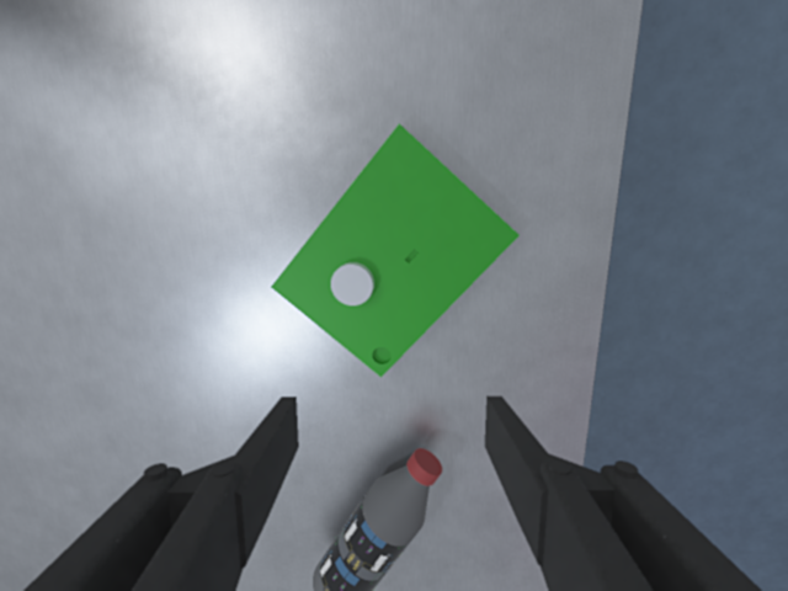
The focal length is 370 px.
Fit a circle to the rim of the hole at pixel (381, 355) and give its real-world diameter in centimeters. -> 1.7
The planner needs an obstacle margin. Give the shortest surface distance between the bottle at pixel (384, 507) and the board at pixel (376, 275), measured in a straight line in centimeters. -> 7.6
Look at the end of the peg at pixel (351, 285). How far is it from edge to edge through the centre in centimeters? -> 3.4
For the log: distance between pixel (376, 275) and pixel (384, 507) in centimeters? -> 20.6
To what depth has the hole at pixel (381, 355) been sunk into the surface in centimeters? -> 0.5
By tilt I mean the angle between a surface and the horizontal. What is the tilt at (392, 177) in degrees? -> 0
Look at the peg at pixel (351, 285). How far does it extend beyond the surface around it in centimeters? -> 0.9
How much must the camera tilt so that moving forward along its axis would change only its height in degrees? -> 16
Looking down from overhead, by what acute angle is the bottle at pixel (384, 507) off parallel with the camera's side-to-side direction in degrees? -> 60
